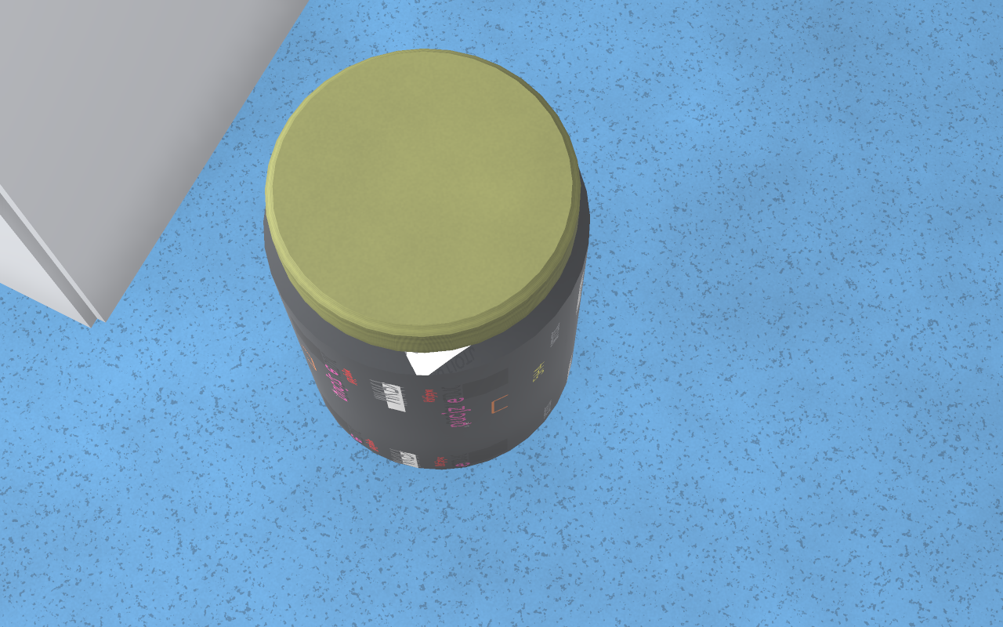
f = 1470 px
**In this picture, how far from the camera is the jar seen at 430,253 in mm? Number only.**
325

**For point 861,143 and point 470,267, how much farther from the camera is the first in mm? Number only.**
139

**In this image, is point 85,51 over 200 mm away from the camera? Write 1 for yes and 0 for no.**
1

